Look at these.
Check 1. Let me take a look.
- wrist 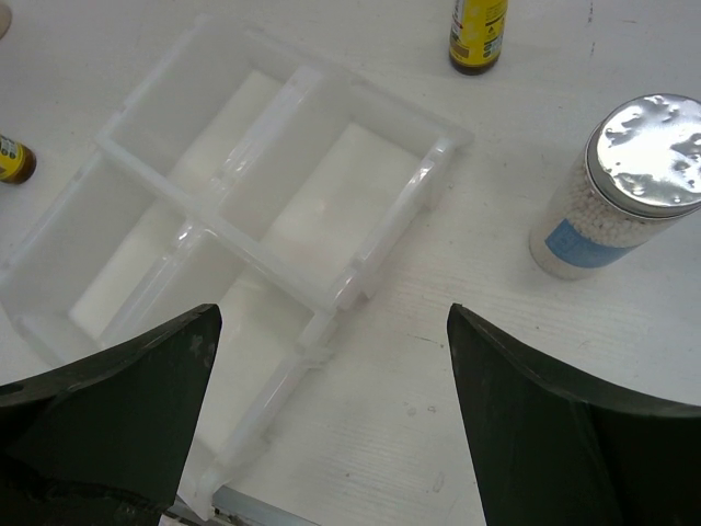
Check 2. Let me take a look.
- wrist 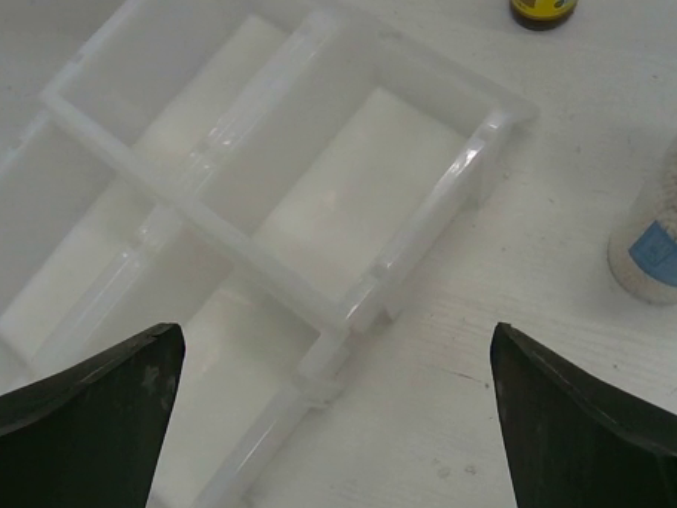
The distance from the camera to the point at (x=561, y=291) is 13.4 in.
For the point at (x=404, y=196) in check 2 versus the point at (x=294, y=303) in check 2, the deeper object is the point at (x=404, y=196) in check 2.
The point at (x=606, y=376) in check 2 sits 12.6 in from the camera.
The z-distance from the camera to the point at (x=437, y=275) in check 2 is 14.1 in.
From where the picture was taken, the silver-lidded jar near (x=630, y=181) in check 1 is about 7.5 in away.
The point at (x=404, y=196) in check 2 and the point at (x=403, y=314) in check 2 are 3.0 in apart.
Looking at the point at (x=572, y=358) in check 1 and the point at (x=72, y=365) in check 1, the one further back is the point at (x=572, y=358) in check 1.
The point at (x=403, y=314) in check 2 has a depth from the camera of 14.1 in.
